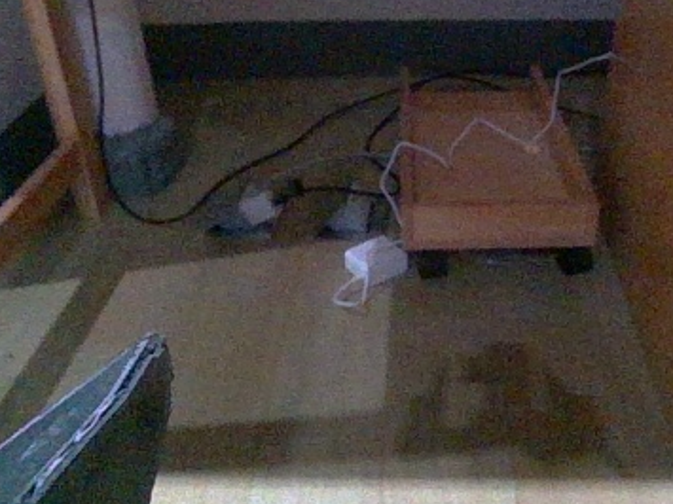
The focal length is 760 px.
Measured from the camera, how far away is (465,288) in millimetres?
954

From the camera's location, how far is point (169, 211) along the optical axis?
44.86 inches

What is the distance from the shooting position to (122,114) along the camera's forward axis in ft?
3.850

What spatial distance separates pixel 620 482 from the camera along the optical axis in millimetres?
718

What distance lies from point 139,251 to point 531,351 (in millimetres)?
541

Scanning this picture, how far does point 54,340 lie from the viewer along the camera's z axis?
0.937 m

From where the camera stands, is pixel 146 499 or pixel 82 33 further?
pixel 82 33

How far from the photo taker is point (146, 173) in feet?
3.966

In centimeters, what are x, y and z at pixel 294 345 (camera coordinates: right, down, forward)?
(-4.7, 10.8, 90.1)

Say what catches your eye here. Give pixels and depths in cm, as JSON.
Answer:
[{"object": "wheeled wooden trolley", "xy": [495, 175], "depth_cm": 105.7}]

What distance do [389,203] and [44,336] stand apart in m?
0.494

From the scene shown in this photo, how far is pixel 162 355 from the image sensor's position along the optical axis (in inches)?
4.00

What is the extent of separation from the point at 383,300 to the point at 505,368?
7.03 inches

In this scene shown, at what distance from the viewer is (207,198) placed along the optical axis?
3.873 feet

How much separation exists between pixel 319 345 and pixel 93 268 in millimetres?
341

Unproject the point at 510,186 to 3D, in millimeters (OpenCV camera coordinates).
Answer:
(243, -91, 1034)

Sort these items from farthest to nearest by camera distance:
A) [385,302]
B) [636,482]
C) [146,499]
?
[385,302] > [636,482] > [146,499]

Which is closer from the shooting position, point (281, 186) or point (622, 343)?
point (622, 343)
